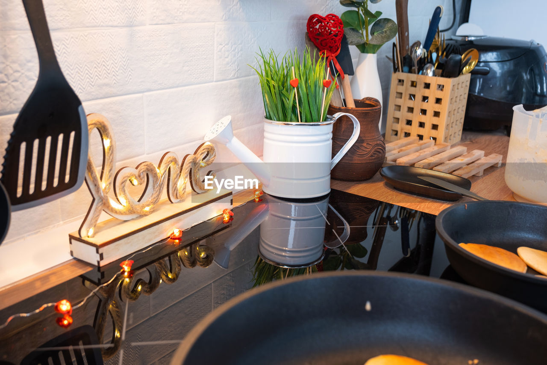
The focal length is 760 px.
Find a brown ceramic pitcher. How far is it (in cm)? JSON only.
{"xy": [363, 146], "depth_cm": 130.8}
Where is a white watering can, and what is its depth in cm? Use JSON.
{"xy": [289, 154], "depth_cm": 120.0}
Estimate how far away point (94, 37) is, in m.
1.037
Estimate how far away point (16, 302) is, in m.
0.945
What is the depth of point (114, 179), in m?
1.028
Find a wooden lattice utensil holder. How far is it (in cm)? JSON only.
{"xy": [427, 107], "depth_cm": 153.0}
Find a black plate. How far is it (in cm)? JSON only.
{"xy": [420, 185], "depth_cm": 125.6}
